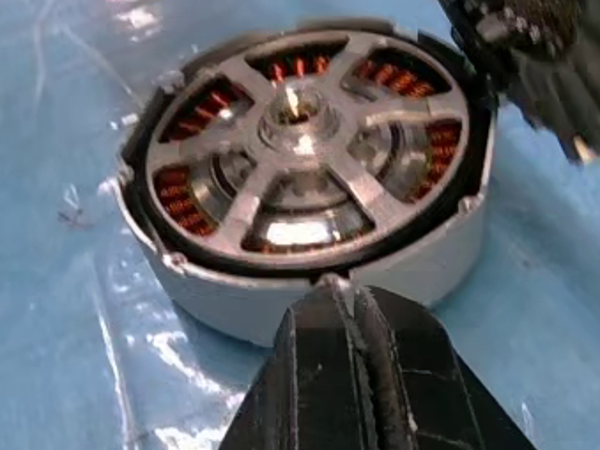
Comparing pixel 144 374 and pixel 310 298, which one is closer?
pixel 310 298

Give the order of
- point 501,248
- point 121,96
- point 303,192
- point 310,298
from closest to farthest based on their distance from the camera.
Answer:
point 310,298 < point 303,192 < point 501,248 < point 121,96

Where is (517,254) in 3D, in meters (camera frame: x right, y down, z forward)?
(0.054, 0.008, 0.176)

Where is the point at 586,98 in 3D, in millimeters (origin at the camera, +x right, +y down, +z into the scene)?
(51, -22, 127)

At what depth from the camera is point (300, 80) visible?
0.177 metres

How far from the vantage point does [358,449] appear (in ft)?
0.211

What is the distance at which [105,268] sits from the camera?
0.190m

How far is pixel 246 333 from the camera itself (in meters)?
0.157

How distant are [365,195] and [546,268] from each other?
5.7cm

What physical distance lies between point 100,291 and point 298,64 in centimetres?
8.0

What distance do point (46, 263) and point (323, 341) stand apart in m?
0.137

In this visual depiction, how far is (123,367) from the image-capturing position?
16.9 centimetres

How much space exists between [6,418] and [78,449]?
0.072 feet

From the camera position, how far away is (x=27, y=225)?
205mm

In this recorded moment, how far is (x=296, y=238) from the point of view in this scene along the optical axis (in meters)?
0.146

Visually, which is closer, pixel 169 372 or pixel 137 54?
pixel 169 372

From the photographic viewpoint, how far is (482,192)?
0.468ft

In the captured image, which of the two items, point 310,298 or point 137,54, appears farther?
point 137,54

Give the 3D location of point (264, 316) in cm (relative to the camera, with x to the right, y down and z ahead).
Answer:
(-0.7, 2.0, 14.8)

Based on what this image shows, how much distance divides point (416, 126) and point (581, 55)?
0.045 meters

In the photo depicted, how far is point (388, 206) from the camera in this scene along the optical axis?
13.9 cm

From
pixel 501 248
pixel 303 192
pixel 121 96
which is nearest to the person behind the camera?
pixel 303 192

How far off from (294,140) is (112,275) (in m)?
0.065
